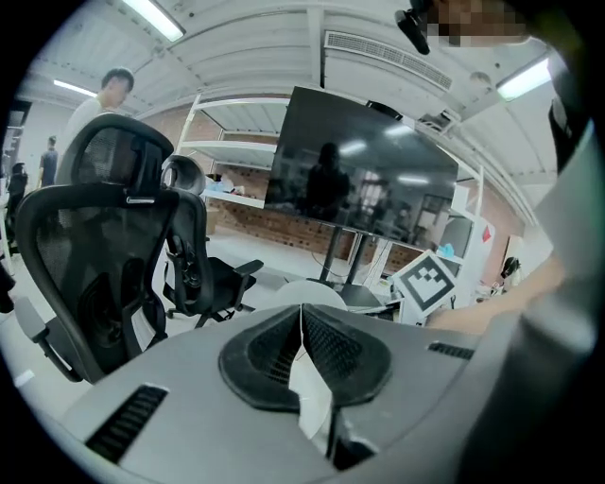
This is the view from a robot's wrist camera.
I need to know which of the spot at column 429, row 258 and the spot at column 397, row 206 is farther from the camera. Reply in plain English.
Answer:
The spot at column 397, row 206 lies farther out.
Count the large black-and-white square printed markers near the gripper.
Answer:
One.
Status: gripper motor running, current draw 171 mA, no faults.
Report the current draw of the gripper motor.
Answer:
The gripper motor is drawing 171 mA.
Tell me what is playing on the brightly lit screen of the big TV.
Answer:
Nothing; the screen is dark, showing only reflections.
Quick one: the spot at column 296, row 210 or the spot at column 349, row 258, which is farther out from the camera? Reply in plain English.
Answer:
The spot at column 349, row 258 is further away.
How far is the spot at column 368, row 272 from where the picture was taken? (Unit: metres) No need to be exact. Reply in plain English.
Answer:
About 0.98 metres.
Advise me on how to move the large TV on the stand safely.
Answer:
Roll or push it slowly, keeping it upright.
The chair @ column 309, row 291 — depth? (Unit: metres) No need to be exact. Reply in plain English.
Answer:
Somewhere near 0.52 metres.
